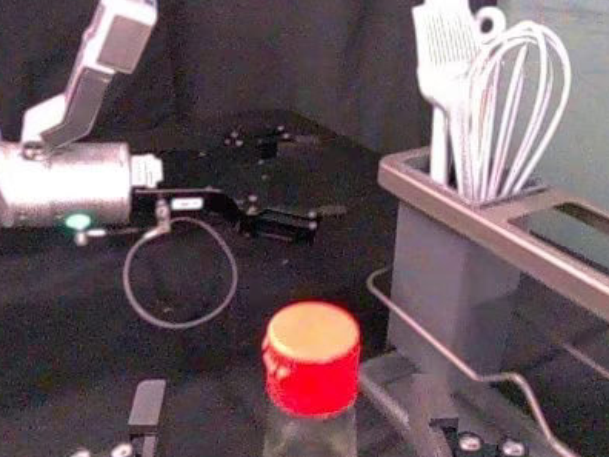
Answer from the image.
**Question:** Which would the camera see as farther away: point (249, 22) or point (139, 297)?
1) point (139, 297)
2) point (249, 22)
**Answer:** 2)

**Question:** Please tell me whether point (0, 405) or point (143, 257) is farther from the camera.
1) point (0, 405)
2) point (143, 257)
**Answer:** 2)

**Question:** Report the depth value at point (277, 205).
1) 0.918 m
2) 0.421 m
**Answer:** 2)

